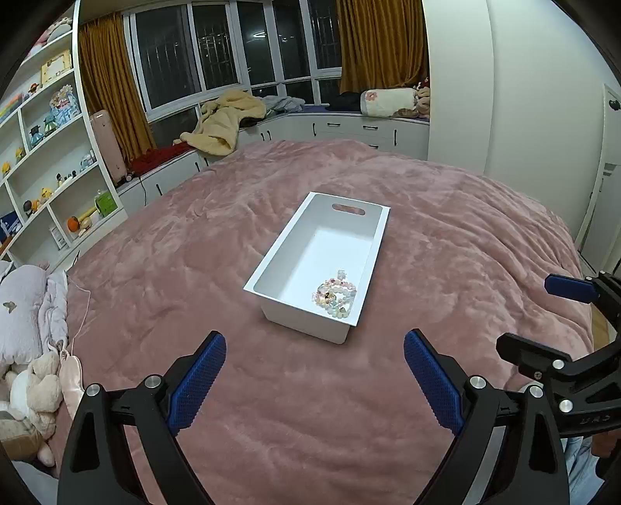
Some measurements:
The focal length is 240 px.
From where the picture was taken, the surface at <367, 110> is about 152.2 centimeters away.
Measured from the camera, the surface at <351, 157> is 89.4 centimeters away.
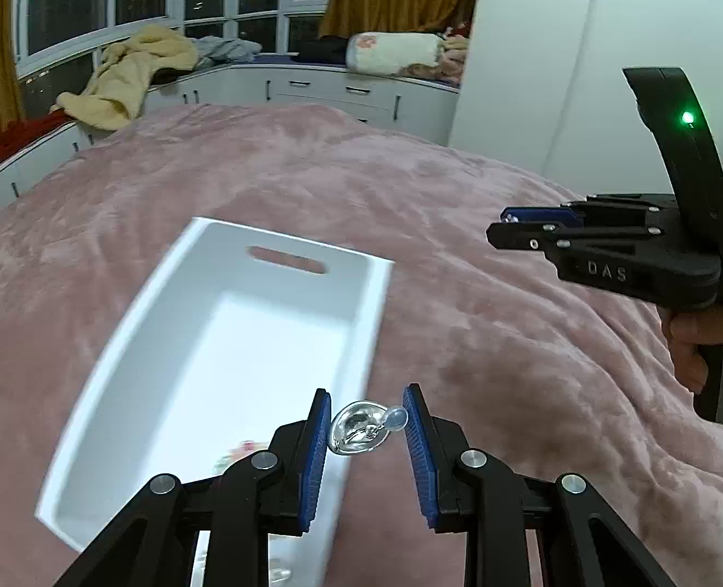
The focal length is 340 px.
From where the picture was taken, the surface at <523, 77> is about 90.1 centimeters away.
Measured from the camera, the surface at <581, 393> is 30.2 centimeters away.
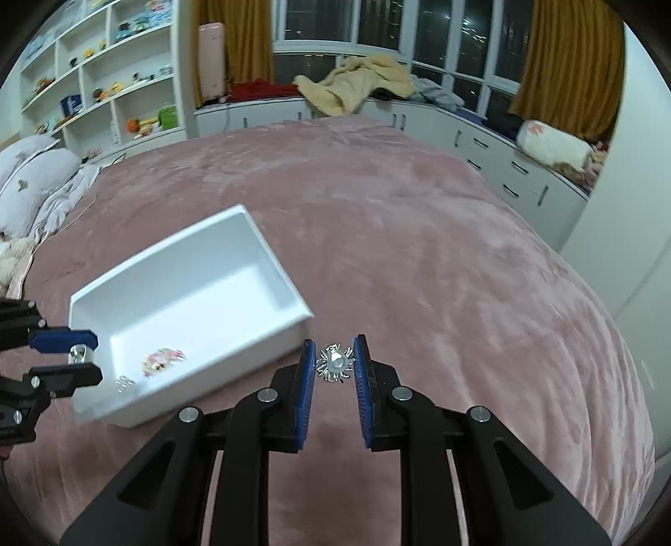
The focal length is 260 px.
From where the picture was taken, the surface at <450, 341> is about 30.8 centimeters away.
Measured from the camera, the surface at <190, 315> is 31.8 centimeters away.
